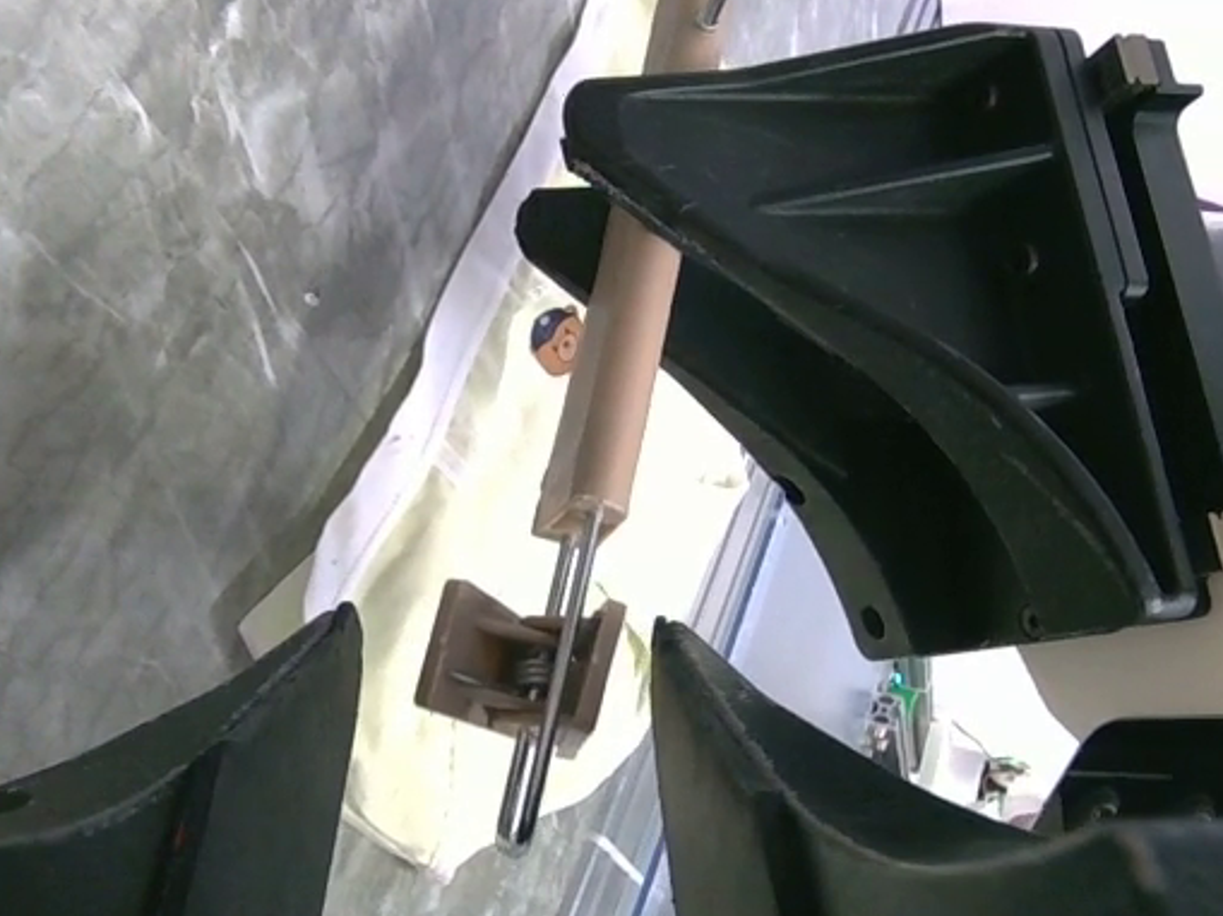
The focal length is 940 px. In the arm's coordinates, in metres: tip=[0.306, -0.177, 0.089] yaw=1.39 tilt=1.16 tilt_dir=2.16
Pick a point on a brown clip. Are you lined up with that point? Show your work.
Brown clip: at (484, 676)
Where the gripper would land if lowered vertically: (504, 637)
Error right in the picture ≈ -0.004 m
Error up in the picture ≈ -0.005 m
Picture right, in the arm's axes = (cos(yaw), sin(yaw)) = (cos(1.39), sin(1.39)) = (0.180, 0.984)
Picture up, in the arm's axes = (-sin(yaw), cos(yaw)) = (-0.984, 0.180)
Move = error right · picture right + error up · picture up = -0.004 · (0.180, 0.984) + (-0.005) · (-0.984, 0.180) = (0.004, -0.005) m
Goal = tip + move = (0.306, -0.177) + (0.004, -0.005) = (0.310, -0.182) m
Length of the move = √(0.004² + (-0.005)²) = 0.006 m
Lined up (within 0.02 m)? 0.006 < 0.02, so yes
